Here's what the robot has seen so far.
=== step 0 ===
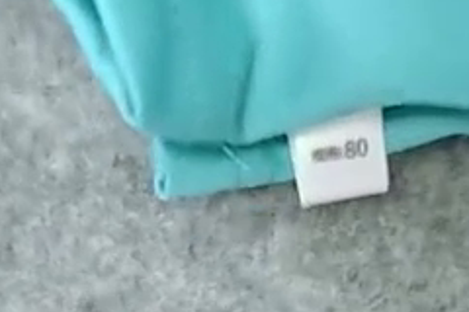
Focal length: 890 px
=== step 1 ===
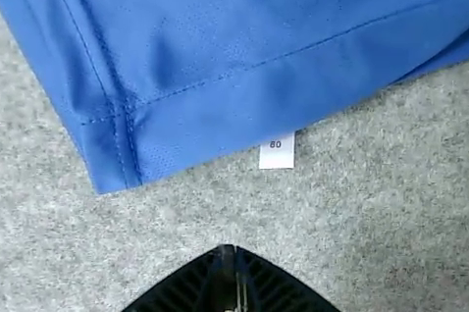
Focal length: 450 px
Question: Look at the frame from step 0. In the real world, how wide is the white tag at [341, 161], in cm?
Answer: 1.5

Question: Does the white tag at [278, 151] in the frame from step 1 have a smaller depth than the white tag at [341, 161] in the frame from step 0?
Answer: nope

